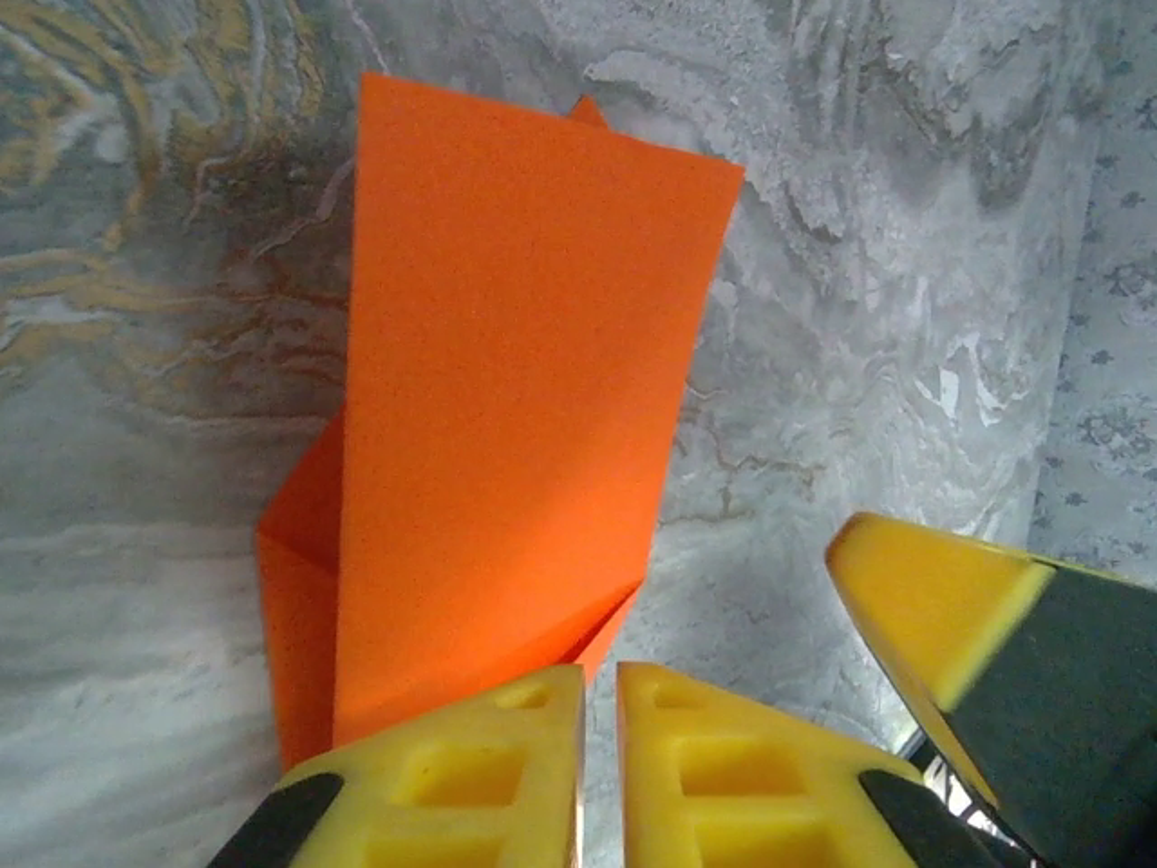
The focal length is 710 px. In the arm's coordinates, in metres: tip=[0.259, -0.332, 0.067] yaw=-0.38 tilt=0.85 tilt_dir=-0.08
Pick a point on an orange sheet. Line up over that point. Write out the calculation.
Orange sheet: at (536, 252)
Where the gripper would land: (466, 631)
Gap right in the image ≈ 0.008 m
Gap up in the image ≈ 0.058 m
Image right, in the arm's axes = (cos(yaw), sin(yaw)) = (cos(-0.38), sin(-0.38)) = (0.929, -0.371)
Image up, in the arm's axes = (-sin(yaw), cos(yaw)) = (0.371, 0.929)
Move = gap right * image right + gap up * image up = 0.008 * (0.929, -0.371) + 0.058 * (0.371, 0.929) = (0.029, 0.051) m
Target = tip + move = (0.259, -0.332) + (0.029, 0.051) = (0.288, -0.281) m
Length of the move = sqrt(0.029^2 + 0.051^2) = 0.059 m
Lined up already (within 0.02 m)? 0.059 >= 0.02, so no
